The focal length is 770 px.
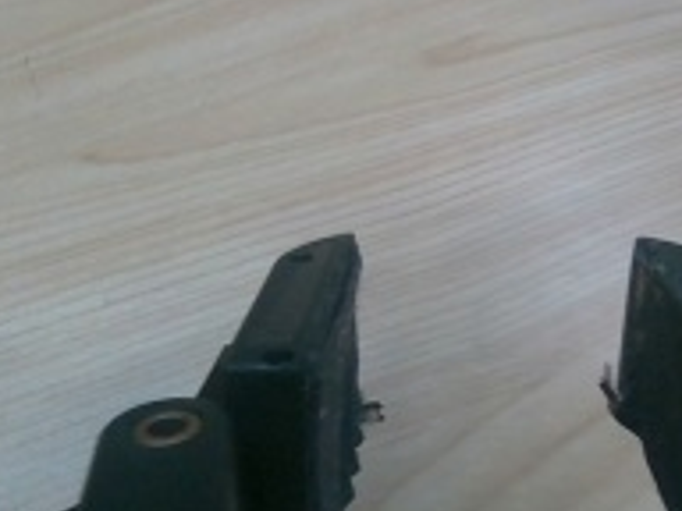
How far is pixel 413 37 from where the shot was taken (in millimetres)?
212

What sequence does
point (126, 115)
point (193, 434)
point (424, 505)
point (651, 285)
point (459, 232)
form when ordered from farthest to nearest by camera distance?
point (126, 115) > point (459, 232) > point (424, 505) > point (651, 285) > point (193, 434)

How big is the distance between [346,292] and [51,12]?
163 mm

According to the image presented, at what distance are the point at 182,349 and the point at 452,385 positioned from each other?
0.190 feet

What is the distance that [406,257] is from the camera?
0.178 m

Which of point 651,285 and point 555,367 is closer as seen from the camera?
point 651,285

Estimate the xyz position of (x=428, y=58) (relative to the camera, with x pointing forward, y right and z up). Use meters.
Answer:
(0.208, 0.024, 0.053)

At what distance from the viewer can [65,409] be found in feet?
0.535

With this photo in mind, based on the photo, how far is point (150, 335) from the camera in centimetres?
17.1

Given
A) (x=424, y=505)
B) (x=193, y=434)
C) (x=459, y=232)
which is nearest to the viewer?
(x=193, y=434)

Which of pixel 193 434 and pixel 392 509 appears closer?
pixel 193 434

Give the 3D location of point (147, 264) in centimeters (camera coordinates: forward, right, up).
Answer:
(17.9, -4.3, -0.2)

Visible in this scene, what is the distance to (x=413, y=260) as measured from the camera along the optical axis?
0.581ft

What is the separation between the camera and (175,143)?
0.642 ft

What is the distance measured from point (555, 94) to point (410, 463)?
0.347 feet

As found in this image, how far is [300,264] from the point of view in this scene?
0.100 m

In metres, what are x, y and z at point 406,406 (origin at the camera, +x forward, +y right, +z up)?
(0.160, 0.014, -0.032)

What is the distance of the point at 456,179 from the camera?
0.188 m

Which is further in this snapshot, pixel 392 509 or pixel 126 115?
pixel 126 115

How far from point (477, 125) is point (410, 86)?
0.021 m

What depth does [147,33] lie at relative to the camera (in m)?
0.214

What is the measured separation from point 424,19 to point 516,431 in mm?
118

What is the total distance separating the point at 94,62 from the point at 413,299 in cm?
10.7
